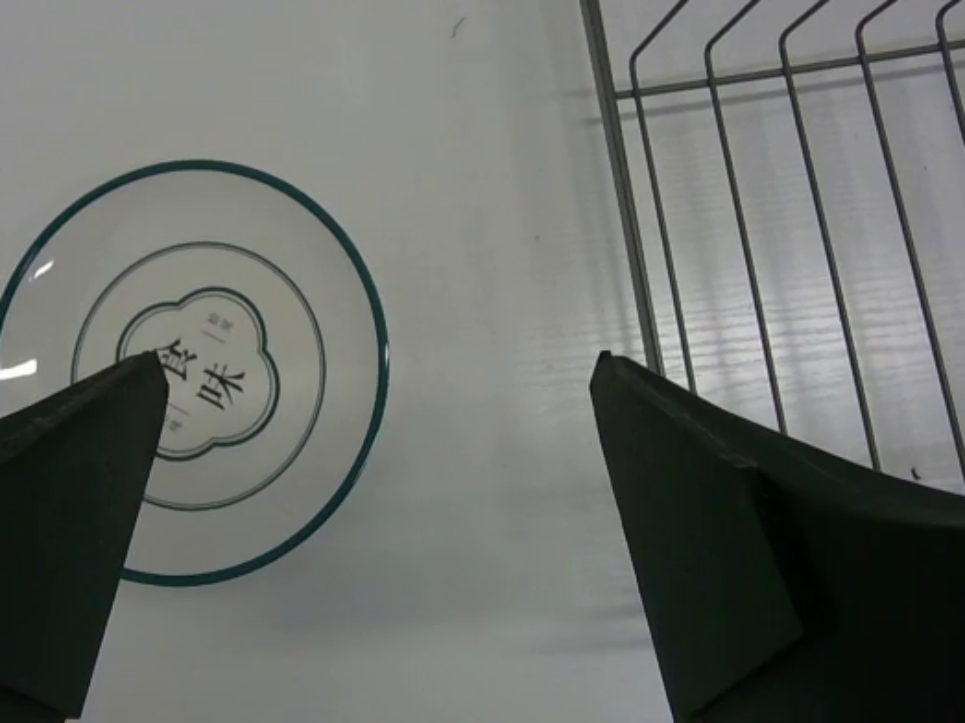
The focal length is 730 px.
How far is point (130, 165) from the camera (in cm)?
34.4
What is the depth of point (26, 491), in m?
0.095
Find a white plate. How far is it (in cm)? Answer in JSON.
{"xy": [205, 262], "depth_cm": 32.8}
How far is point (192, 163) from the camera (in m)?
0.325
